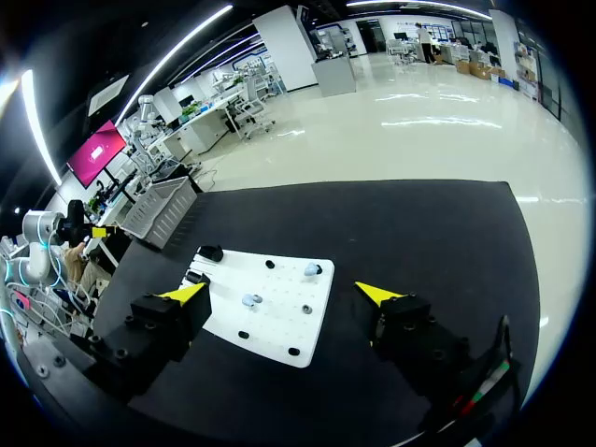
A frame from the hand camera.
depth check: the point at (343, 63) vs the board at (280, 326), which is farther The point at (343, 63).
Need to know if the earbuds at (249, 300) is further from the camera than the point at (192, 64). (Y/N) N.
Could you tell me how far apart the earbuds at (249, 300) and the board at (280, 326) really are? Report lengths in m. Approximately 0.056 metres.
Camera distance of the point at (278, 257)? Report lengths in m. Approximately 0.322 metres.
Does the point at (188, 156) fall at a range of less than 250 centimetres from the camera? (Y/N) N.
